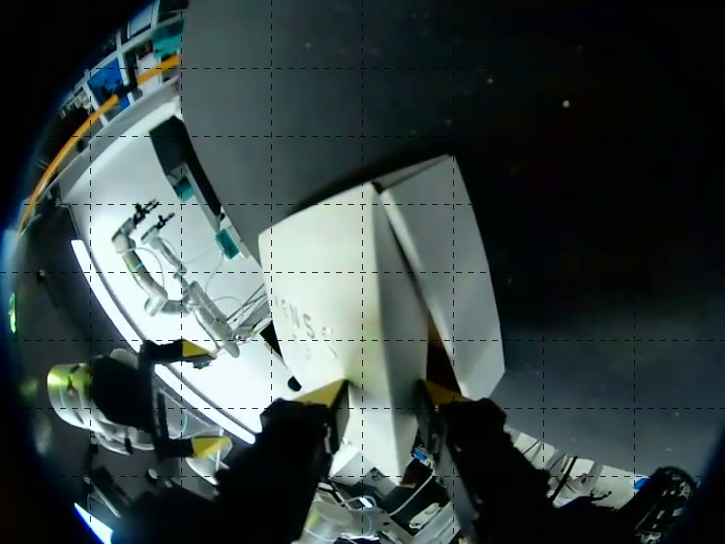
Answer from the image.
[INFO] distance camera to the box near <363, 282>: 8.5 cm
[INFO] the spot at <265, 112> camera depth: 13.1 cm
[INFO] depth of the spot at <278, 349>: 179.0 cm
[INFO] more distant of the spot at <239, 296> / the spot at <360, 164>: the spot at <239, 296>
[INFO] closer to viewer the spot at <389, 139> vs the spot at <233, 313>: the spot at <389, 139>
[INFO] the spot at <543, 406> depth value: 13.3 cm
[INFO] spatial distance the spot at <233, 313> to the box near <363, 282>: 209.5 cm
